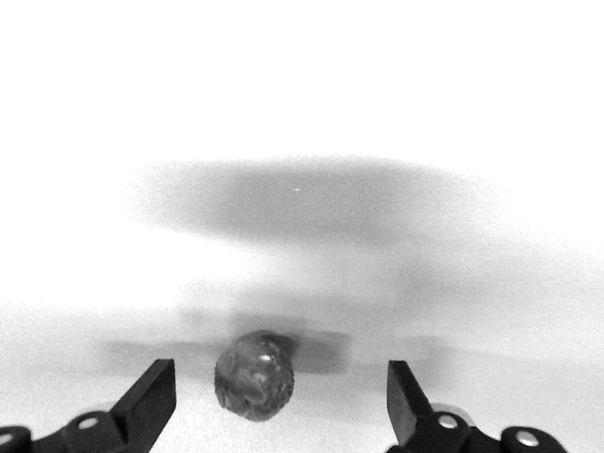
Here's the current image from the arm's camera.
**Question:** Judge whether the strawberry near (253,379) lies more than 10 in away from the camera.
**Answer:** No

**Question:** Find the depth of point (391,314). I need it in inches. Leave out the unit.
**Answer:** 6.1

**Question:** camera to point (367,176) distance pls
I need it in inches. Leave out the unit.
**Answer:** 5.5

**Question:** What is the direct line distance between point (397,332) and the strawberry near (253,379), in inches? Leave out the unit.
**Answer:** 2.5

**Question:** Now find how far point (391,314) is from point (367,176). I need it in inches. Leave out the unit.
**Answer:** 2.4

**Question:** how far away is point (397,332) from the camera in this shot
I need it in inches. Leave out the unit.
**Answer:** 6.3

